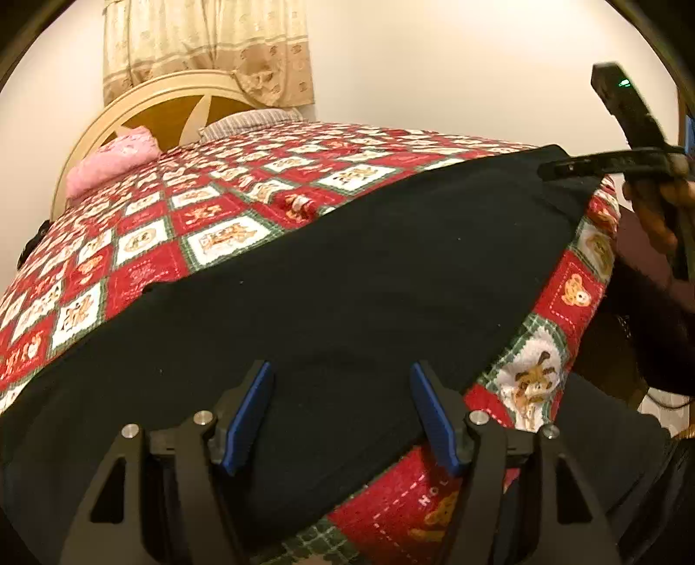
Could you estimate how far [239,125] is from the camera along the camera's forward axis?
1.091m

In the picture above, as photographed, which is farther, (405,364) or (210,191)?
(210,191)

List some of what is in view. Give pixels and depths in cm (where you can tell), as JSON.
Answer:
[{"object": "headboard", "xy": [143, 104]}, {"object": "patchwork quilt", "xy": [209, 217], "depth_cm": 26.6}, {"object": "pink pillow", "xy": [113, 163]}]

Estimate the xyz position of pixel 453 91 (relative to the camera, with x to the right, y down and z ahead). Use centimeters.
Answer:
(61.9, -111.1, 102.3)

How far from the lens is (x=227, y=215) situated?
26.5 centimetres

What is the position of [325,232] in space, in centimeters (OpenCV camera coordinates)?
(-0.9, -4.1, 17.0)

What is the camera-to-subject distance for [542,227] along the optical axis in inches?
6.49

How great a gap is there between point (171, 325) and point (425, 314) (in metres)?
0.132

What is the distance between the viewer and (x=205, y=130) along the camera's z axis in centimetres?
106.4

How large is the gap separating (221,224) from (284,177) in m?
0.139

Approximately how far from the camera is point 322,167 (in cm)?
35.0

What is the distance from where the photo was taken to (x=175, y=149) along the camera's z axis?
41.27 inches

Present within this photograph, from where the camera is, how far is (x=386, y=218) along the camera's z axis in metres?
0.176

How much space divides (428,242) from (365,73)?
6.545 ft

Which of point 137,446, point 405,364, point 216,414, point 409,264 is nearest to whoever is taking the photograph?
point 137,446

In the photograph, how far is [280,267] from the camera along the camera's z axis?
0.490 feet

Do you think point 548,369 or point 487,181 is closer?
point 548,369

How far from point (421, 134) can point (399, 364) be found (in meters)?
0.765
